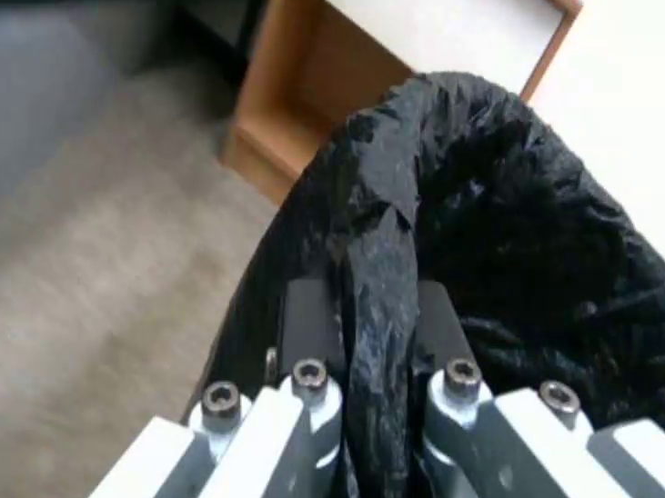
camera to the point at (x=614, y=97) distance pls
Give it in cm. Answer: 92.0 cm.
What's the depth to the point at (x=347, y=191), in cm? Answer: 12.6 cm.
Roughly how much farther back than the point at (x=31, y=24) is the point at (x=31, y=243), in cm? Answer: 7.9 cm.
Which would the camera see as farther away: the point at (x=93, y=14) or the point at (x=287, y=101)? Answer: The point at (x=287, y=101).
